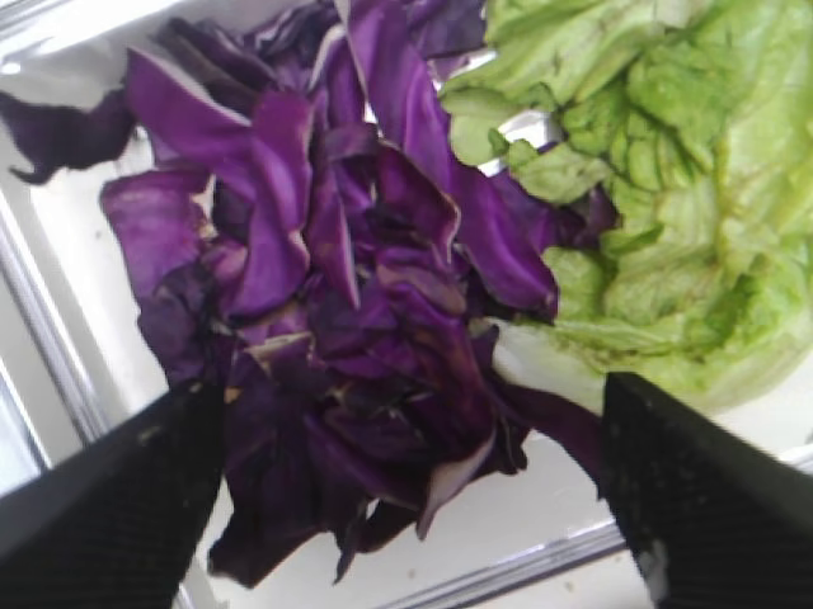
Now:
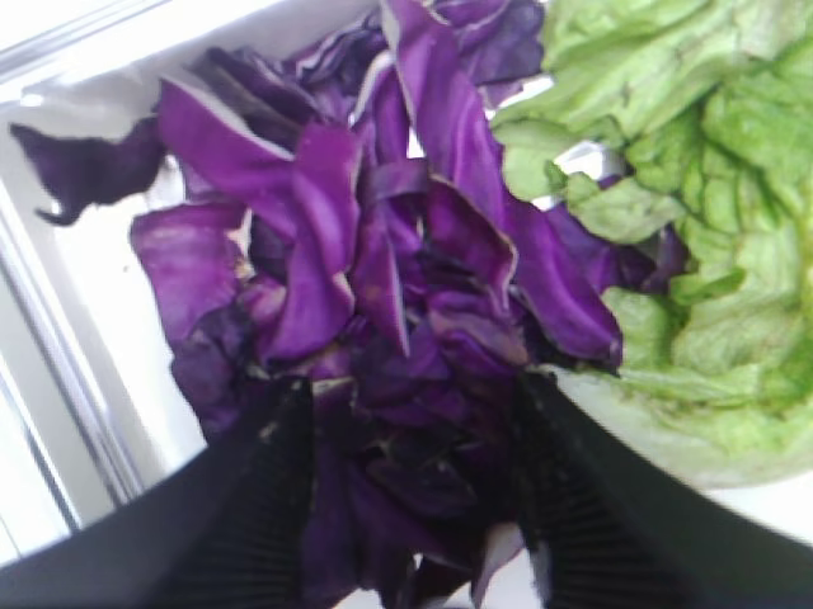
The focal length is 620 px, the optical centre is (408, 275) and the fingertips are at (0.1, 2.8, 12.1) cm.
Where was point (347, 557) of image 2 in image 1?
[305, 500]
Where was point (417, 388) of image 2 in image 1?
[369, 340]
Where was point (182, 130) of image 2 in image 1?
[147, 97]
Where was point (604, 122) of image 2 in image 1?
[537, 89]
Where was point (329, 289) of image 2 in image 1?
[286, 247]
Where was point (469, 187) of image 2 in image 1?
[417, 152]
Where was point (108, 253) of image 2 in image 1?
[80, 217]
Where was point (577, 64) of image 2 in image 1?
[518, 37]
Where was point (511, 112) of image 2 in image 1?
[455, 82]
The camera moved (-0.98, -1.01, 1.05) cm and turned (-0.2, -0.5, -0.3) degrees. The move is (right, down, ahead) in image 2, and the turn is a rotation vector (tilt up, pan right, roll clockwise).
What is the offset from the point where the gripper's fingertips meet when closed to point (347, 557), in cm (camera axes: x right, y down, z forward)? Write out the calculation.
Same point in image 1: (305, 500)
Lens distortion: small
Corrected for the turn = (305, 500) rotated by (0.2, 0.5, 0.3) degrees = (310, 497)
Shift in y = 497 - 557 = -60 px
Pixels from centre = 497 - 275 = 222 px
Depth = (focal length × move down - pixels from centre × move ahead) / shift = (620 × (-1.01) - 222 × 1.05) / (-60) = (-626.2 - 233.1) / (-60) = -859.3 / (-60) = 14.3 cm
Right of the camera = (x - centre x) × depth / focal length = (347 - 408) × 14.3 / 620 = -1.4 cm
Down from the camera = (y - centre y) × depth / focal length = (557 - 275) × 14.3 / 620 = 6.5 cm
From the fingertips = (right, down, depth) - fingertips = (-1.4, 6.5, 14.3) - (0.1, 2.8, 12.1) = (-1.5, 3.7, 2.2) cm
Between the fingers? no
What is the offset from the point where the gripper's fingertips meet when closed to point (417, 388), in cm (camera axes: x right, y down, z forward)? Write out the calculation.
Same point in image 1: (369, 340)
Lens distortion: small
Corrected for the turn = (369, 340) rotated by (0.2, 0.5, 0.3) degrees = (374, 338)
Shift in y = 338 - 388 = -50 px
Pixels from centre = 338 - 275 = 63 px
Depth = (focal length × move down - pixels from centre × move ahead) / shift = (620 × (-1.01) - 63 × 1.05) / (-50) = (-626.2 - 66.15) / (-50) = -692.35 / (-50) = 13.8 cm
Right of the camera = (x - centre x) × depth / focal length = (417 - 408) × 13.8 / 620 = 0.2 cm
Down from the camera = (y - centre y) × depth / focal length = (388 - 275) × 13.8 / 620 = 2.5 cm
From the fingertips = (right, down, depth) - fingertips = (0.2, 2.5, 13.8) - (0.1, 2.8, 12.1) = (0.1, -0.3, 1.7) cm
Between the fingers? no
